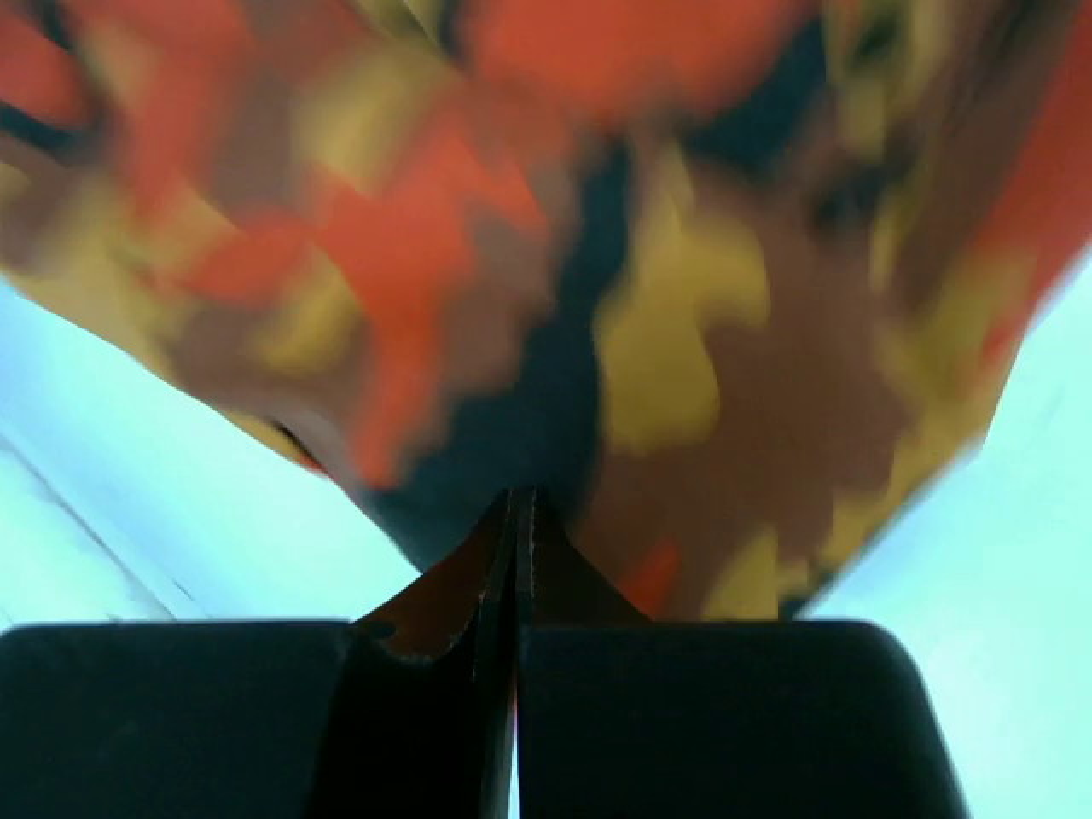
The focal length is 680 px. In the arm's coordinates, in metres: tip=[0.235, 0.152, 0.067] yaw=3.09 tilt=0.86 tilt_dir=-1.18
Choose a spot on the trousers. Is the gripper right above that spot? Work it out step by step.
Trousers: pixel (683, 256)
Where the gripper would land: (572, 479)
Gap right in the image ~ 0.027 m
Gap up in the image ~ 0.053 m
Image right, in the arm's axes = (cos(yaw), sin(yaw)) = (cos(3.09), sin(3.09)) = (-0.999, 0.052)
Image up, in the arm's axes = (-sin(yaw), cos(yaw)) = (-0.052, -0.999)
Move = gap right * image right + gap up * image up = 0.027 * (-0.999, 0.052) + 0.053 * (-0.052, -0.999) = (-0.030, -0.052) m
Target = tip + move = (0.235, 0.152) + (-0.030, -0.052) = (0.205, 0.100) m
Distance to move = sqrt((-0.030)**2 + (-0.052)**2) = 0.060 m
Lined up (within 0.02 m)? 0.060 >= 0.02, so no
